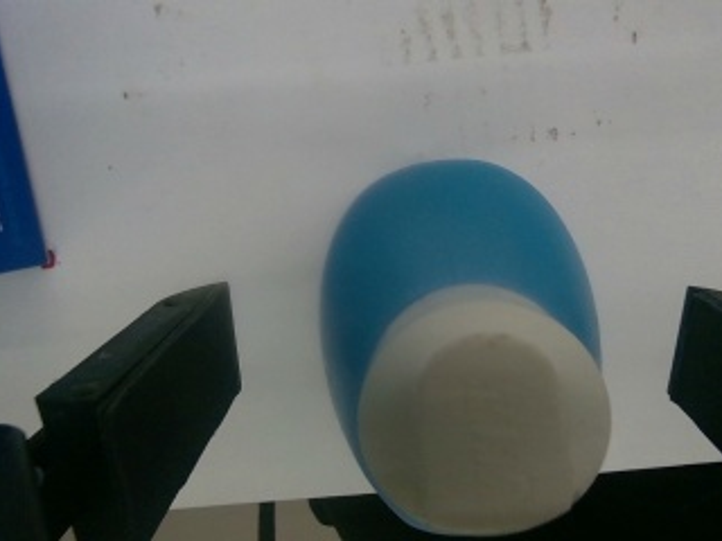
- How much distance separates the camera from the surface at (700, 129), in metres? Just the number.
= 0.213
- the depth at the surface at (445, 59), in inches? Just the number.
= 8.5
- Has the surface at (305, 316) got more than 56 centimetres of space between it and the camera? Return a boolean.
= False
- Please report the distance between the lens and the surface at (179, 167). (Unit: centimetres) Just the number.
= 23.5
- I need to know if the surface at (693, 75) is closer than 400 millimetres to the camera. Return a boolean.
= True
